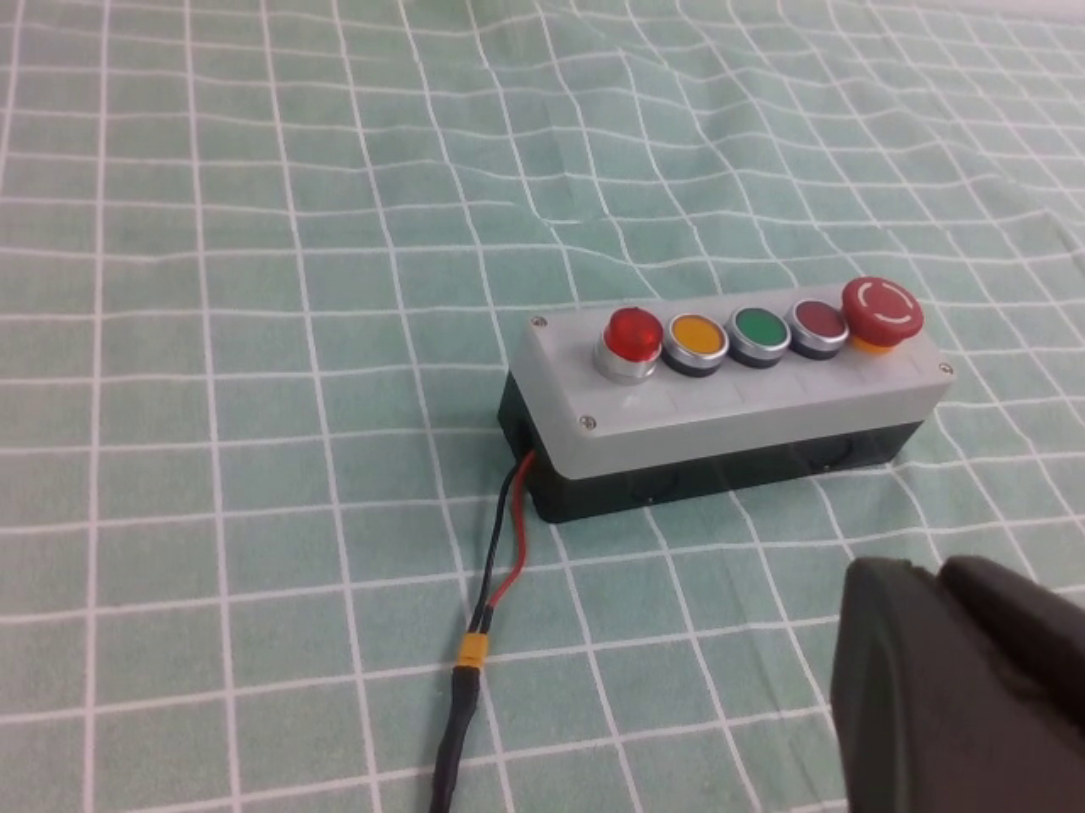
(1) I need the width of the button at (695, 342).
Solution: Approximately 26 mm
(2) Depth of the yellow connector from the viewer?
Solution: Approximately 408 mm
